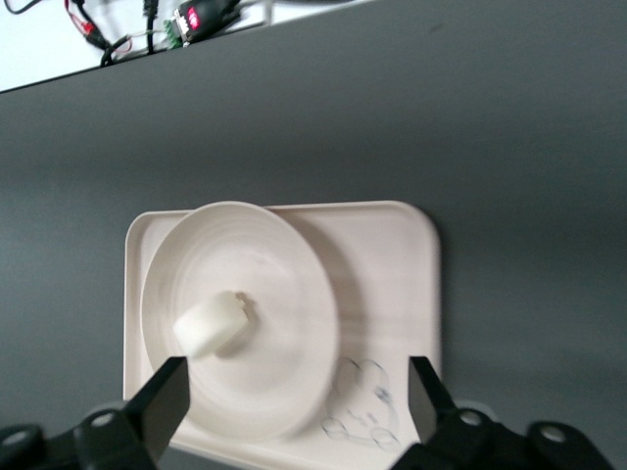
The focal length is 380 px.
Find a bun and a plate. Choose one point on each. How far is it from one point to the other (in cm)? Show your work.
Bun: pixel (210, 326), depth ~ 31.1 cm
Plate: pixel (274, 284), depth ~ 32.3 cm
Offset across the image ~ 6.2 cm
Depth offset = 32.3 - 31.1 = 1.2 cm
Total distance = sqrt(offset across the image**2 + depth offset**2) = sqrt(6.2**2 + 1.2**2) = 6.3 cm
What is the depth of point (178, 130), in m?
0.375
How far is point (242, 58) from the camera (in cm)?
34.7
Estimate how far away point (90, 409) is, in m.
0.414
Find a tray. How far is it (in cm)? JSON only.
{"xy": [393, 254], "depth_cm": 28.4}
